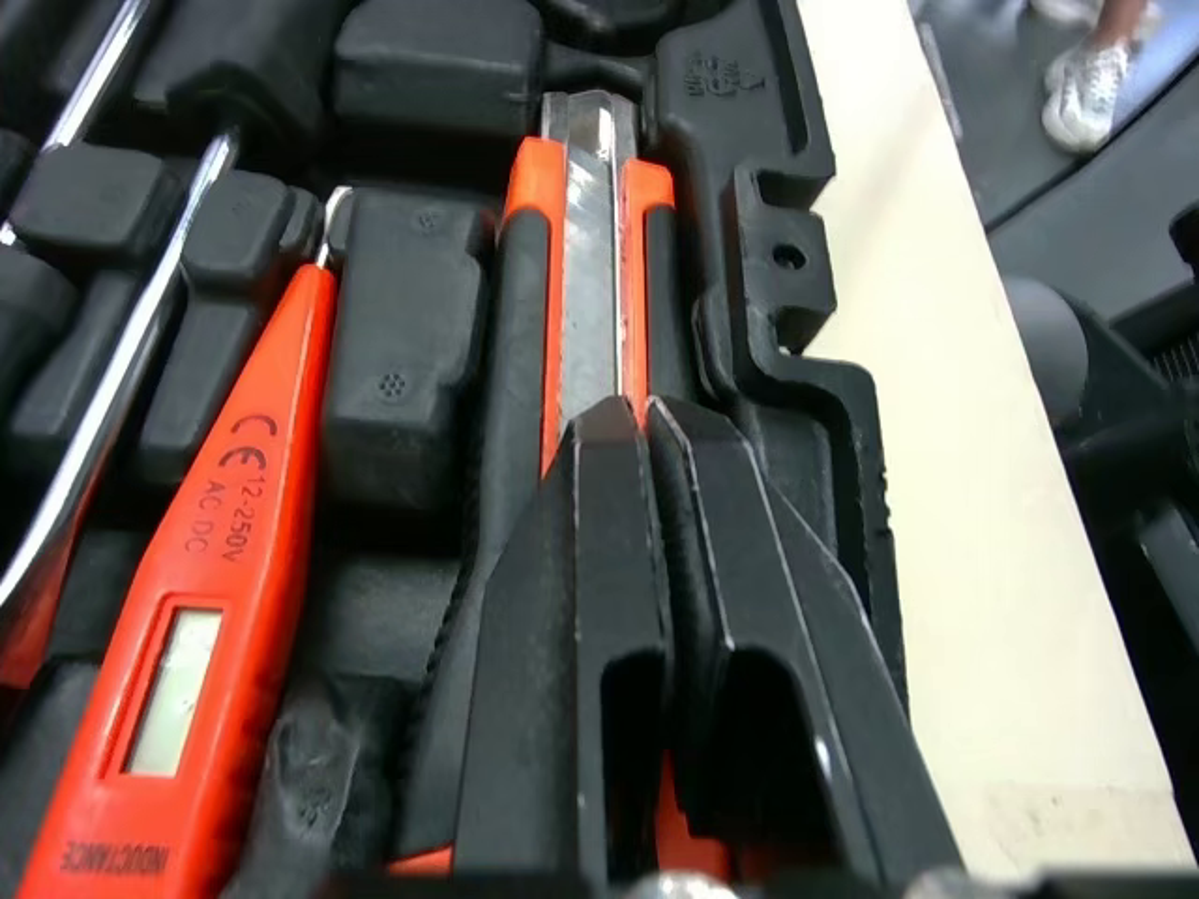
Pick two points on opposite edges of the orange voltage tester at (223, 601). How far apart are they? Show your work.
Physical size ~ 1.9 cm
Opposite edges: (137, 570), (295, 628)
Size in pixels = sqrt((295 - 137)**2 + (628 - 570)**2) = 168 px
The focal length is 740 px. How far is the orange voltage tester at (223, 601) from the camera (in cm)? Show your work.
Distance from the camera = focal length * physical size / size in pixels = 740 * 1.9 / 168 = 8.4 cm
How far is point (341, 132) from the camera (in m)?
0.135
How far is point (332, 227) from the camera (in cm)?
11.7
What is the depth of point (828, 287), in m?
0.112
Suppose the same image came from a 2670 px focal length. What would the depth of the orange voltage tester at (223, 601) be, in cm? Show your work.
Distance from the camera = focal length * physical size / size in pixels = 2670 * 1.9 / 168 = 30.2 cm
